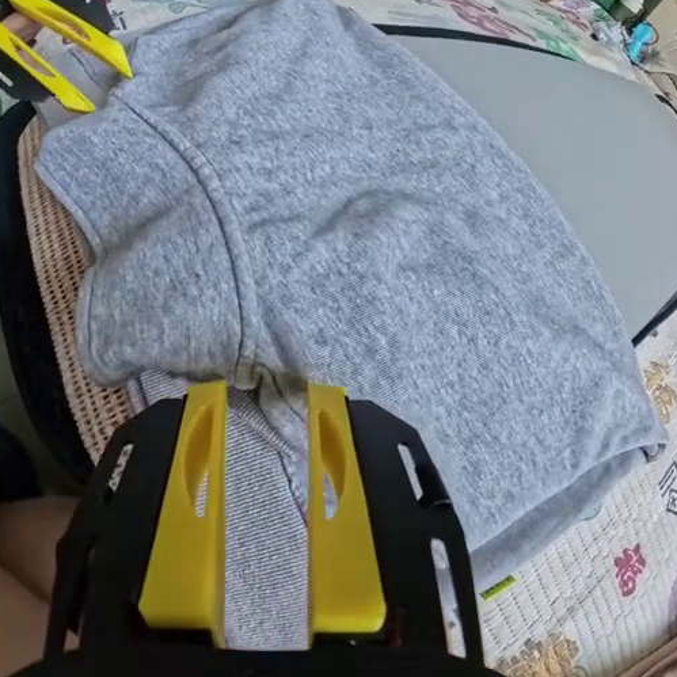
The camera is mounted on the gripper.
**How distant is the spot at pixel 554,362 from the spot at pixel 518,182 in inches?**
9.0

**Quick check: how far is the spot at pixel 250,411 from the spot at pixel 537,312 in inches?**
11.3

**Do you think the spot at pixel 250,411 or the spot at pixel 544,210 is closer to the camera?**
spot at pixel 250,411

